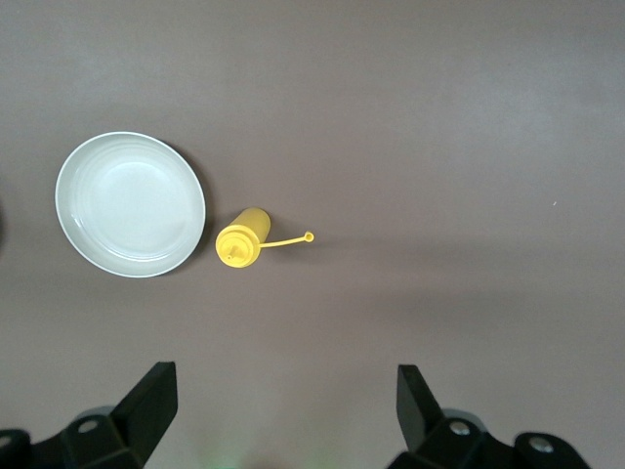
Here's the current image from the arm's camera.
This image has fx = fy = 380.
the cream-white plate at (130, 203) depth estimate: 52.4 cm
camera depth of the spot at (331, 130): 51.6 cm
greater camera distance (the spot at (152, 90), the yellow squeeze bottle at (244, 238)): the spot at (152, 90)
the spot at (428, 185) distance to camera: 53.7 cm
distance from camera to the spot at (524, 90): 51.3 cm
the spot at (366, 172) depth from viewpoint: 53.0 cm
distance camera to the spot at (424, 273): 56.7 cm
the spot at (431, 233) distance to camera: 55.3 cm
